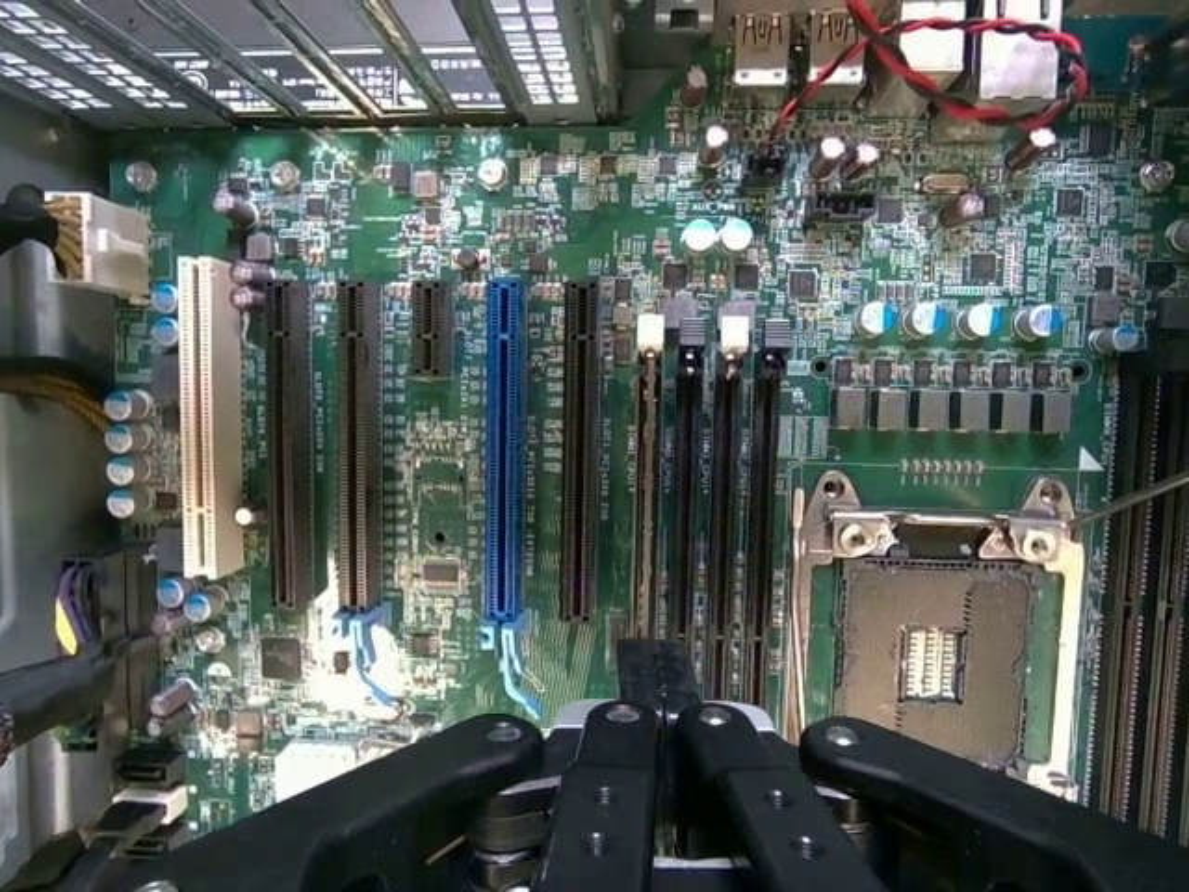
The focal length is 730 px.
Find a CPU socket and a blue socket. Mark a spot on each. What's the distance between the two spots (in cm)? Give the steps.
CPU socket: at (939, 616), depth ≈ 19.4 cm
Blue socket: at (504, 445), depth ≈ 19.4 cm
Gap in the image plane ≈ 12.4 cm
Depth gap = 19.4 − 19.4 = 0.0 cm
Distance = √(gap in the image plane² + depth gap²) = √(12.4² + 0.0²) = 12.4 cm
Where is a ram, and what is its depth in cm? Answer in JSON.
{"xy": [721, 502], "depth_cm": 19.5}
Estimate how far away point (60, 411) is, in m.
0.195
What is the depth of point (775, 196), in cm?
19.0
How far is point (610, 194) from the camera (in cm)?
19.3
